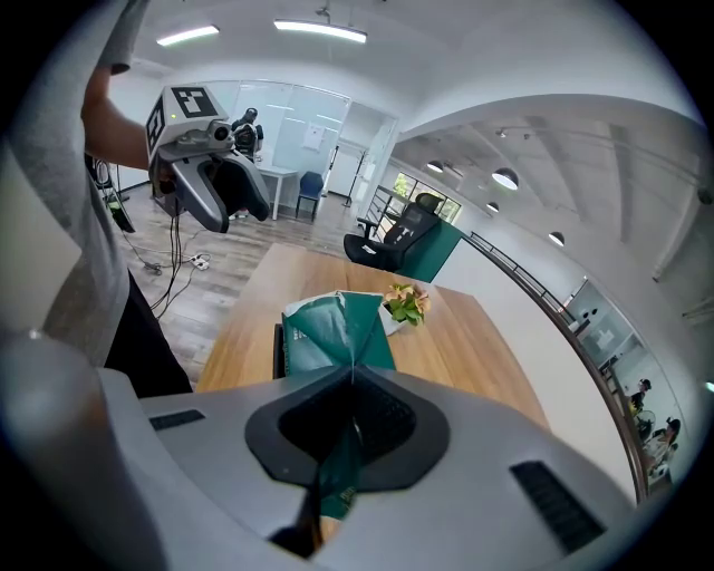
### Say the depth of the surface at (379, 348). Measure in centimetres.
approx. 12.2 centimetres

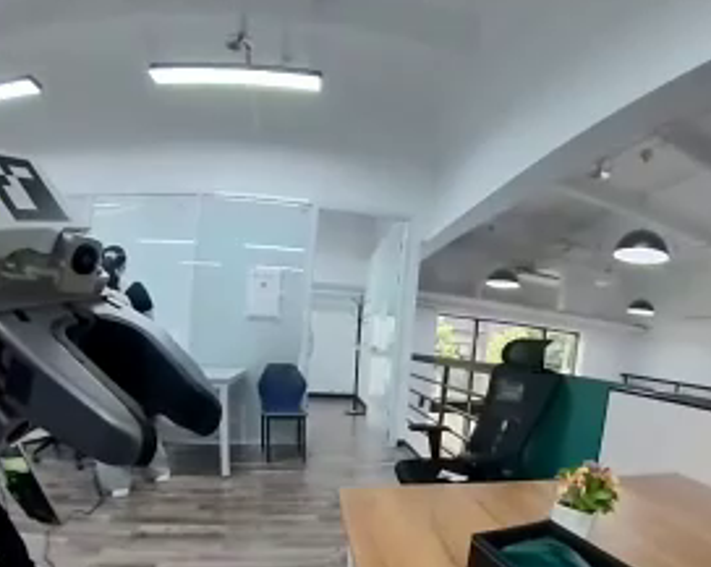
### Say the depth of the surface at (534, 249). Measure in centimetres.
approx. 587.1 centimetres

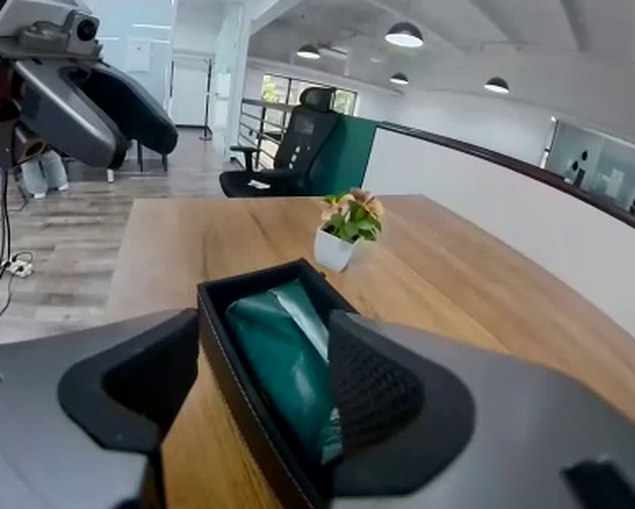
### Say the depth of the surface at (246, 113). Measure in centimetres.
approx. 320.3 centimetres

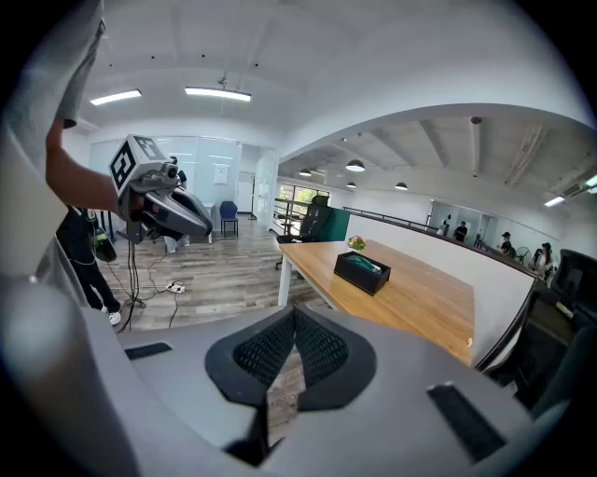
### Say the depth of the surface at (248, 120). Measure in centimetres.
approx. 294.6 centimetres

